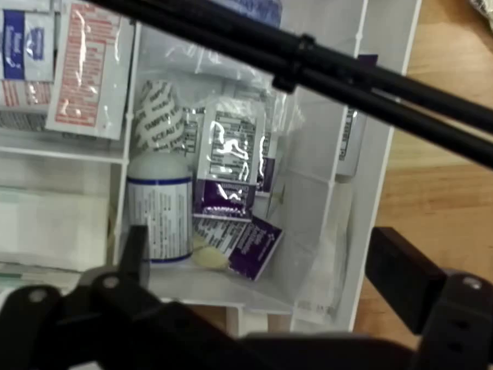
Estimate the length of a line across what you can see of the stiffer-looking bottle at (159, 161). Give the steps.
Actual size ~ 9.3 cm
Edge pixels: (158, 263), (160, 80)
Apparent size = sqrt((160 - 158)**2 + (263 - 80)**2) = 183 px
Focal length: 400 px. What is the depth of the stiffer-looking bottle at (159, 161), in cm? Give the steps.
Distance from the camera = focal length * actual size / apparent size = 400 * 9.3 / 183 = 20.3 cm
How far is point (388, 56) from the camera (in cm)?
20.3
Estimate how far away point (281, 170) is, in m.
0.231
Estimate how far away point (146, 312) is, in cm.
9.4
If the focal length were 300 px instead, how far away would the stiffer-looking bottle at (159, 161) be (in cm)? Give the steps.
Distance from the camera = focal length * actual size / apparent size = 300 * 9.3 / 183 = 15.2 cm
